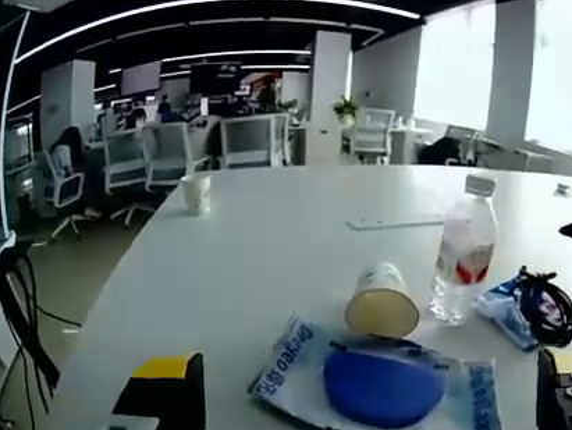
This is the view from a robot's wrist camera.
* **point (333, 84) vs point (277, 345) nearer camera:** point (277, 345)
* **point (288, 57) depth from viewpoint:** 565 centimeters
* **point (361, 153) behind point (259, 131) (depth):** 96 centimeters
